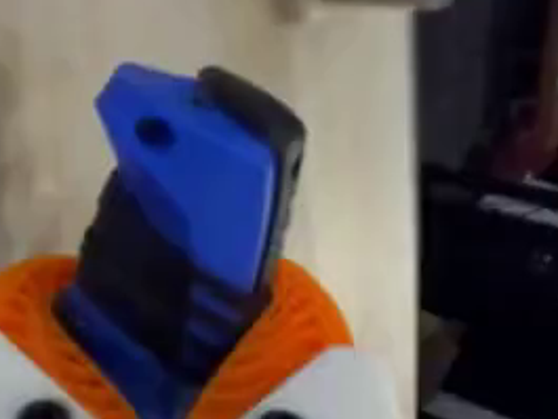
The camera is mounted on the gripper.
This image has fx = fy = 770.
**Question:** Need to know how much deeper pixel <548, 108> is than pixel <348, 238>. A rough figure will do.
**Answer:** 82cm.

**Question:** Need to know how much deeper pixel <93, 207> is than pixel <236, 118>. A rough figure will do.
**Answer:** 13cm.

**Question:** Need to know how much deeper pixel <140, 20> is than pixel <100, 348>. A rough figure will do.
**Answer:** 12cm.

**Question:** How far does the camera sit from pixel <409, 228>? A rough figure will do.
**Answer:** 59cm.

